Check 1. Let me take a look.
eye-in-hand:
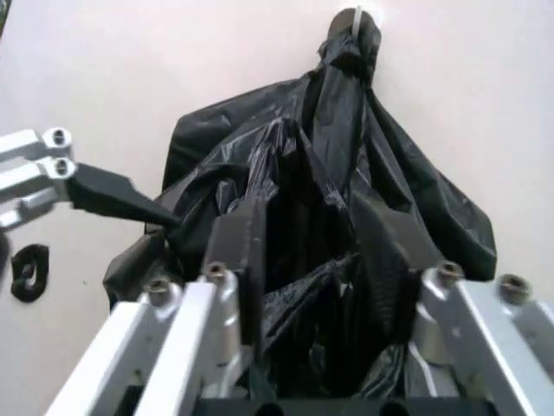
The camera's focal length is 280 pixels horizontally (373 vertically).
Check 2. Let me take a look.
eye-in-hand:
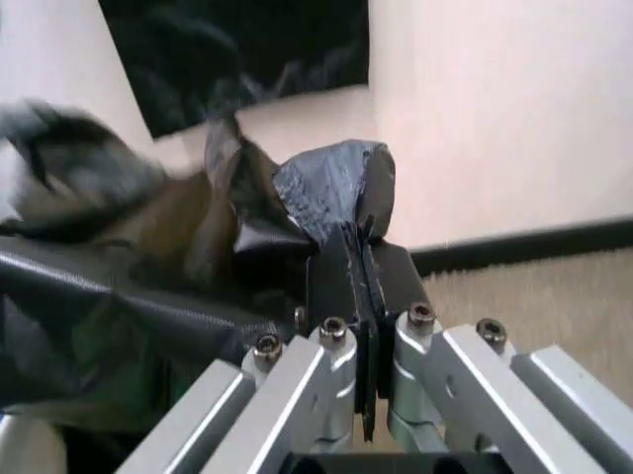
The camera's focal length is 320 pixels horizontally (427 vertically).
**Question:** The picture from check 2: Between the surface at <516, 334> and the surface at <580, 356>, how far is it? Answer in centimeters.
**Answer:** 10.0cm

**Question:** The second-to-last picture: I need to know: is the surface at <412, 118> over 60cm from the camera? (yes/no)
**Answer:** No

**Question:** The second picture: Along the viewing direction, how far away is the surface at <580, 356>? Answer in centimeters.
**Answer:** 55.9cm

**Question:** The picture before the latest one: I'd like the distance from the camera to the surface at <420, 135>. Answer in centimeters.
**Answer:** 32.7cm

